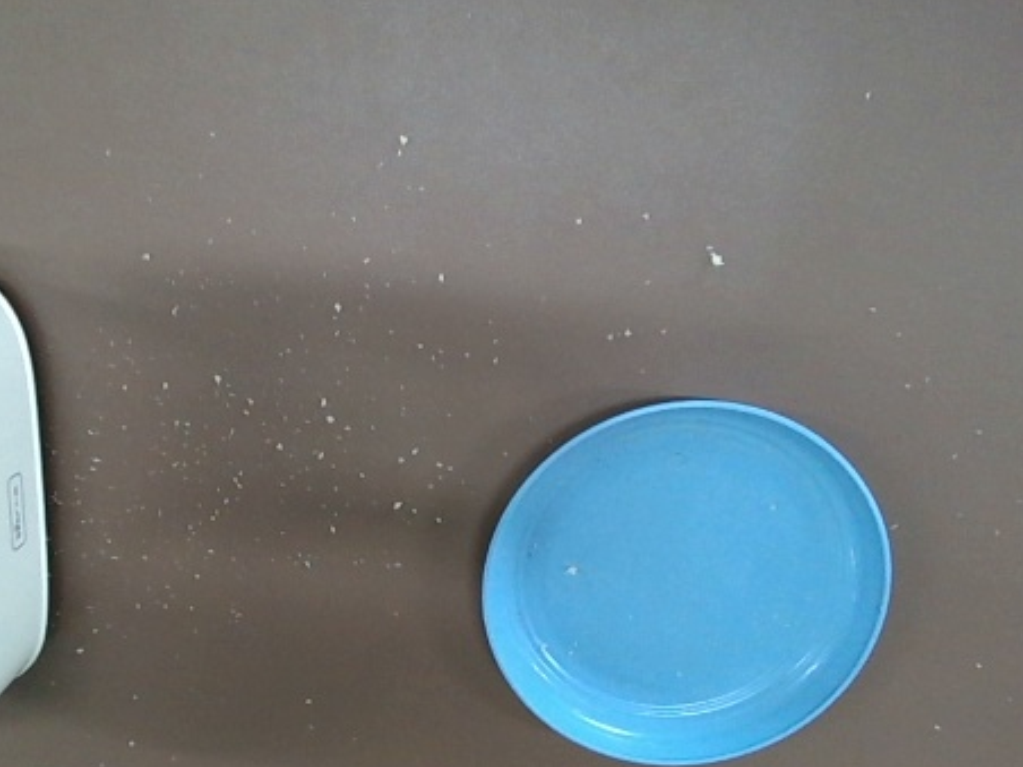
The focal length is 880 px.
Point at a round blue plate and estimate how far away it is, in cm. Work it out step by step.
Pixel: (689, 566)
Opposite edges: (483, 582), (890, 582)
Size in pixels = 890 − 483 = 407 px
True size ≈ 20.0 cm
Distance = focal length × true size ÷ size in pixels = 880 × 20.0 ÷ 407 = 43.2 cm
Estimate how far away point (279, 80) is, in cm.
39.3
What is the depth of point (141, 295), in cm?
42.6
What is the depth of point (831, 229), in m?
0.399
